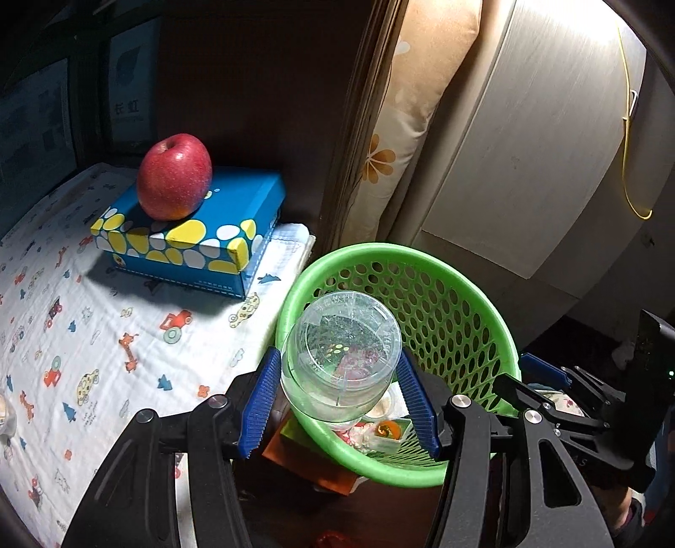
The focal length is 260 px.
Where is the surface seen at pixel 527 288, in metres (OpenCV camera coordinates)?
(0.588, 0.004, 0.647)

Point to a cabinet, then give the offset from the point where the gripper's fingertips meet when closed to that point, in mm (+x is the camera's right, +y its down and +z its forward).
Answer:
(527, 147), offset (386, -317, 231)

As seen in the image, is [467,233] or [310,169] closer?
[310,169]

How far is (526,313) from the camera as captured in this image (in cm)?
72.5

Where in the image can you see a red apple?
(174, 177)

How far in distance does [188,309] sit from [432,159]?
62.5cm

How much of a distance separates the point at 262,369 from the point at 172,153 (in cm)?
21.9

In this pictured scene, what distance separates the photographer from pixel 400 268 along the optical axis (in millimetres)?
328

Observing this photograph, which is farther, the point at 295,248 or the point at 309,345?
the point at 295,248

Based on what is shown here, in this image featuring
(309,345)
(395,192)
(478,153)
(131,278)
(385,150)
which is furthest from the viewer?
(395,192)

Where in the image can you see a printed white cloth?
[85, 320]

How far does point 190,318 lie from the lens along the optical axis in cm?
25.2

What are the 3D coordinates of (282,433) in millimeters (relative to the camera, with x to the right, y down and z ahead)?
(-87, 235, 364)

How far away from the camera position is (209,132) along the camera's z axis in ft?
0.921

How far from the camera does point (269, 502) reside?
535mm

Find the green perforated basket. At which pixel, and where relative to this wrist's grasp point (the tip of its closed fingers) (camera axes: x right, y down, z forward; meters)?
(443,290), offset (0.143, -0.030, 0.197)

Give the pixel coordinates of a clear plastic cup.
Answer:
[341, 358]

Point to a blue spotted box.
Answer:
[198,236]

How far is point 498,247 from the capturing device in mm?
554

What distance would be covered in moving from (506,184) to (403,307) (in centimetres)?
36.9

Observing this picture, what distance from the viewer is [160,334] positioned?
0.761 feet

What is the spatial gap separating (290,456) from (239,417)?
438mm

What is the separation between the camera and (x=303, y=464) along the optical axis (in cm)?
39.9
